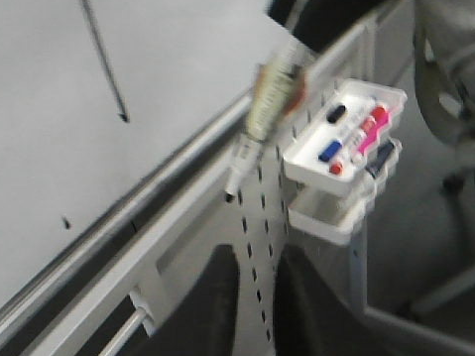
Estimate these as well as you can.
> Give the lateral move that would center the gripper on the whiteboard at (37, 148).
117 mm to the left.
> How much does the wrist need to advance for the fingertips to be even with the white tray at (303, 168)?
405 mm.
> For the white tray at (303, 168), what's the left/right correction for the gripper?
58 mm to the right.
